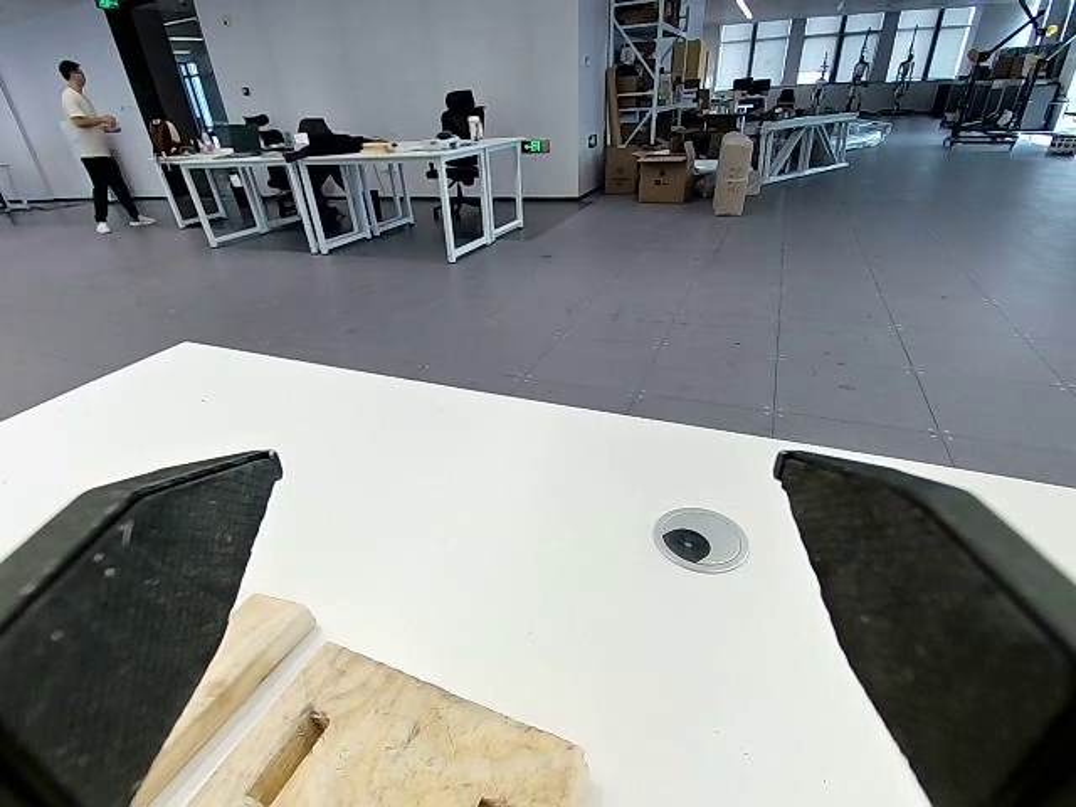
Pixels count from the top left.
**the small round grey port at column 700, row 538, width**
It's about 57 mm across.

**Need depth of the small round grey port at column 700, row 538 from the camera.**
Maybe 332 mm.

